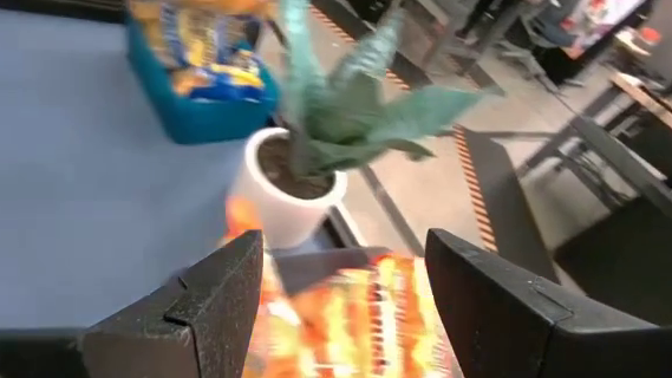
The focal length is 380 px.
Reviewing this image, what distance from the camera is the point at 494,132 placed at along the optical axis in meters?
2.980

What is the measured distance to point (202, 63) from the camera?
0.402m

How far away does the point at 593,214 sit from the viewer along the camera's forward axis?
9.238ft

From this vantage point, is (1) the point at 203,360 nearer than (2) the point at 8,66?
Yes

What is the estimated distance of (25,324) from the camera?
0.245m

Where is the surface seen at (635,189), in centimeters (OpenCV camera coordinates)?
(160.0, 0.3, 210.9)

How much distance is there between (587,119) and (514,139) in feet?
2.293

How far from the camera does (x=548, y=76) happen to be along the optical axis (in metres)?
4.481

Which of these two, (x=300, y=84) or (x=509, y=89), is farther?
(x=509, y=89)

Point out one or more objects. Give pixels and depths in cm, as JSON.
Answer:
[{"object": "orange packet", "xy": [350, 321], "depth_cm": 22.2}, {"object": "plant", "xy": [350, 105], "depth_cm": 25.6}]

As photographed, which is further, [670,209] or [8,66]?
[670,209]

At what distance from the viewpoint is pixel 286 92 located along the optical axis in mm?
297

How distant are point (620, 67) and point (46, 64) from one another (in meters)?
5.625

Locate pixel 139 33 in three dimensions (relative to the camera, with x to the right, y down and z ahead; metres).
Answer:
(-0.215, -0.170, 0.408)

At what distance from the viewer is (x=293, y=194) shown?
0.341 m

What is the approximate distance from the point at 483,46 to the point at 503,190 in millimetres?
1597

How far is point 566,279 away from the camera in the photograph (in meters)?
2.124

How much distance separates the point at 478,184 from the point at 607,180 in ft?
2.915
